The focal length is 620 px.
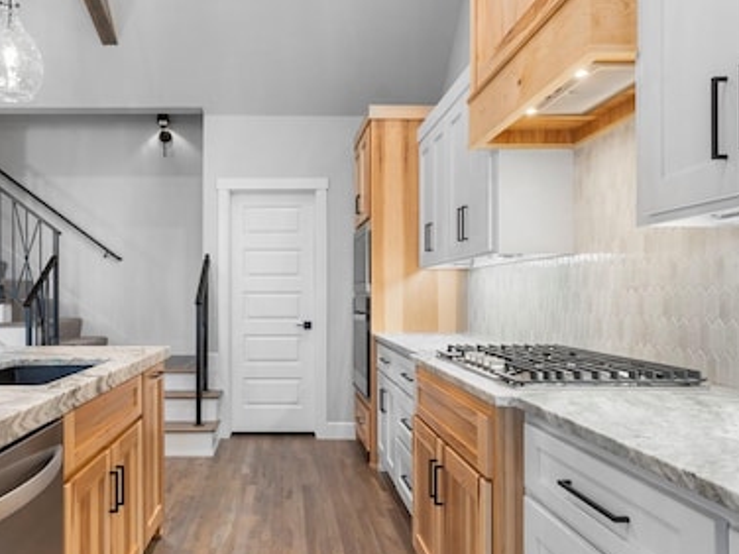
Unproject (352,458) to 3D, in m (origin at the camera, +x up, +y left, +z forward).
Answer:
(-1.31, 0.14, 4.48)

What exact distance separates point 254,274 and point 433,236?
1.97 m

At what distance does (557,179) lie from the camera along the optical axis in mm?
2760

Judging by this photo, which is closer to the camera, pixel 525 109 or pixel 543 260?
pixel 525 109

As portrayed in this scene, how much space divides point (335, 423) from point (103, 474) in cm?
337

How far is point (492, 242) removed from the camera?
278 centimetres

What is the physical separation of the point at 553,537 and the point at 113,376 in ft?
4.44

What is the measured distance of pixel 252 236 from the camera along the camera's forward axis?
5.20 m

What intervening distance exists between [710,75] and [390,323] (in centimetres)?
299

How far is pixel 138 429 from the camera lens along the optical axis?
2388 mm

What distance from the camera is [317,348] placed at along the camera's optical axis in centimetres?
521

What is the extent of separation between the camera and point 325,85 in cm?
504

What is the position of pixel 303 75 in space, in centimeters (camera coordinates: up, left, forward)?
(162, 55, 495)

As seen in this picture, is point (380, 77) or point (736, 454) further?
point (380, 77)

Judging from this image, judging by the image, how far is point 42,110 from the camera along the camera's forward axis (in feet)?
16.2

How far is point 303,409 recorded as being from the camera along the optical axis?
5.20 metres

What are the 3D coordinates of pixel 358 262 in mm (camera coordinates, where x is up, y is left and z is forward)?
(112, 101, 4723)

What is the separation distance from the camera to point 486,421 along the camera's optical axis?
1798 mm

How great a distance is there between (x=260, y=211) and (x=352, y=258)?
893 mm

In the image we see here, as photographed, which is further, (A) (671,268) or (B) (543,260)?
(B) (543,260)

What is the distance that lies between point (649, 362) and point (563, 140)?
101cm

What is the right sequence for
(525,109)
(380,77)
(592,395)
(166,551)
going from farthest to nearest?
(380,77)
(166,551)
(525,109)
(592,395)

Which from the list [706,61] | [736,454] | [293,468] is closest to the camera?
[736,454]
